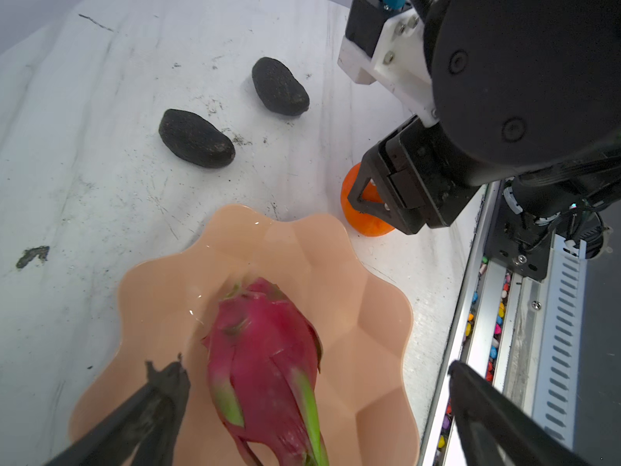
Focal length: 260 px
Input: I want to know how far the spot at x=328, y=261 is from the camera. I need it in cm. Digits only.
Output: 25.8
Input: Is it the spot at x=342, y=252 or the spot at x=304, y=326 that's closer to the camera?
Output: spot at x=304, y=326
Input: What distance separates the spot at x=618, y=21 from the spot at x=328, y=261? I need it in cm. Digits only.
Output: 22.1
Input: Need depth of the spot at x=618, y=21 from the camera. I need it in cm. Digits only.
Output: 5.2
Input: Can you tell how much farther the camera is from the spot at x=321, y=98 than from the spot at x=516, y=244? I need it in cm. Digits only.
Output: 8.6
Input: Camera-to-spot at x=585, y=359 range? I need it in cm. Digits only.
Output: 26.9
